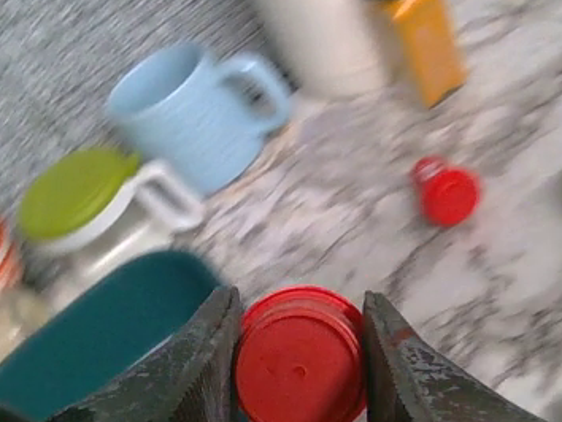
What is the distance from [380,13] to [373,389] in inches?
13.61

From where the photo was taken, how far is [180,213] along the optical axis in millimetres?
460

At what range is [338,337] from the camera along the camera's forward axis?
123 mm

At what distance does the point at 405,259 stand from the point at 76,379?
0.213m

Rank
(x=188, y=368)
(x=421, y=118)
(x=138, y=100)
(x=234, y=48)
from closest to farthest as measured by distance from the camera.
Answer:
(x=188, y=368) < (x=421, y=118) < (x=138, y=100) < (x=234, y=48)

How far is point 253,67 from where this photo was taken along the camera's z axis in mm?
440

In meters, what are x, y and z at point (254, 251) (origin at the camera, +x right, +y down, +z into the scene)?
(-0.018, 0.028, 0.432)

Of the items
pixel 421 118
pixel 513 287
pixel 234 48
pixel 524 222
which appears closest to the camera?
pixel 513 287

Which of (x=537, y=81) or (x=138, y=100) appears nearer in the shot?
(x=537, y=81)

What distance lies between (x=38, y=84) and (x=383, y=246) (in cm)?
31.6

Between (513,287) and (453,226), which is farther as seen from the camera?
(453,226)

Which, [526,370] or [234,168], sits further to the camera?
[234,168]

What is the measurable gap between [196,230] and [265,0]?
0.180 m

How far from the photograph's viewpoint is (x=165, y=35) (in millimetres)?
551

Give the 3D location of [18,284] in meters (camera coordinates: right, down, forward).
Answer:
(-0.198, 0.056, 0.477)

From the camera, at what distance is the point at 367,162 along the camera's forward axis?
44.3 centimetres

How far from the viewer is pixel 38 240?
1.372 feet

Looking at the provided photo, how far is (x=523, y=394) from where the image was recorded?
0.935 ft

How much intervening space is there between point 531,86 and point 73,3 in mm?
356

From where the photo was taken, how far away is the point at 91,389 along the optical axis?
15.32 inches

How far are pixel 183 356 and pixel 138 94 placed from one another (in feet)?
1.395

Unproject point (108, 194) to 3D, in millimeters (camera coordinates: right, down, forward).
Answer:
(-112, -11, 413)

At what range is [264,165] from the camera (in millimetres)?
490
